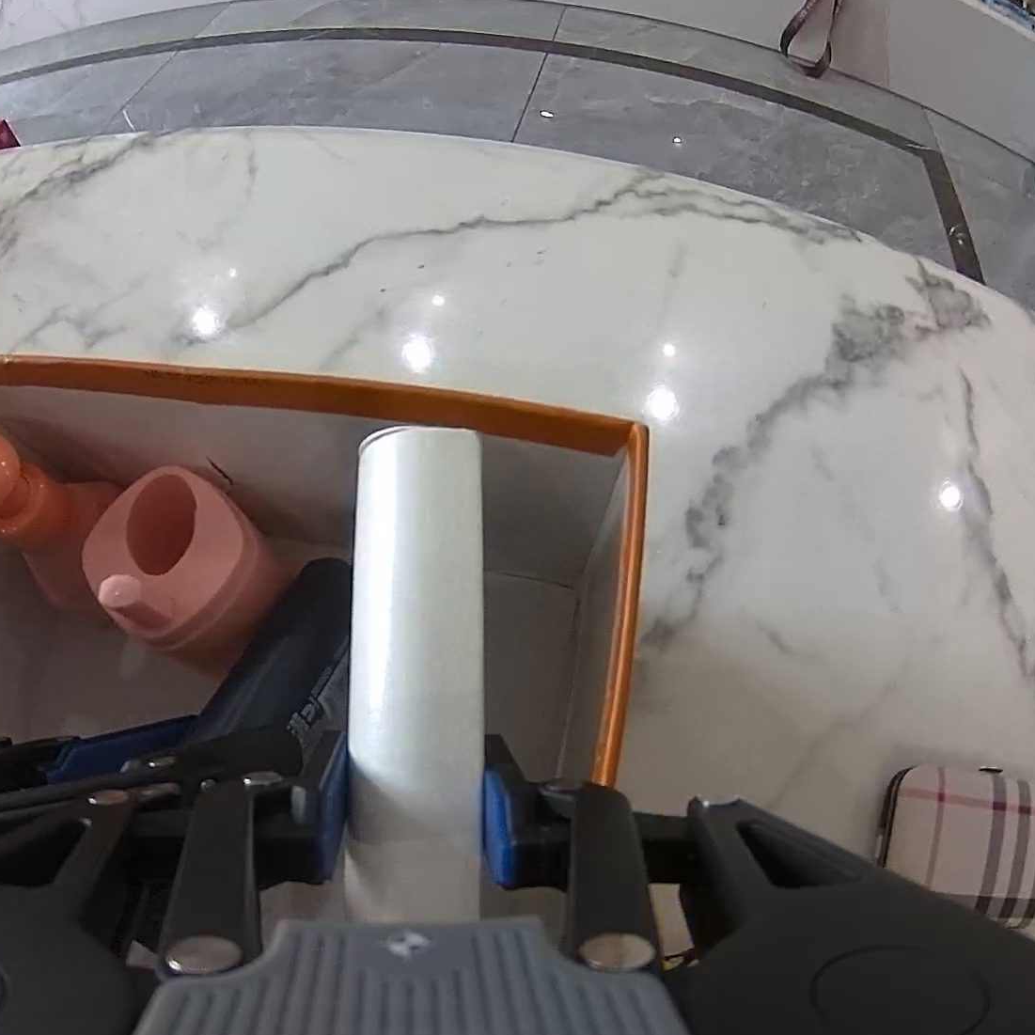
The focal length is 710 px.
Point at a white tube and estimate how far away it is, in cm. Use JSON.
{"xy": [418, 629], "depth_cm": 12.3}
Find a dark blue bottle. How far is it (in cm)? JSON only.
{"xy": [284, 647], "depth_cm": 20.3}
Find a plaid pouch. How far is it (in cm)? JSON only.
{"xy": [979, 840], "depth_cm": 19.2}
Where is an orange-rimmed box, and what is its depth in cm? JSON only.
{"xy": [284, 384], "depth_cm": 17.7}
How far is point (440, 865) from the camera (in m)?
0.12
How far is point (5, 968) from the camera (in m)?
0.05
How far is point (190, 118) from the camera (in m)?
1.04
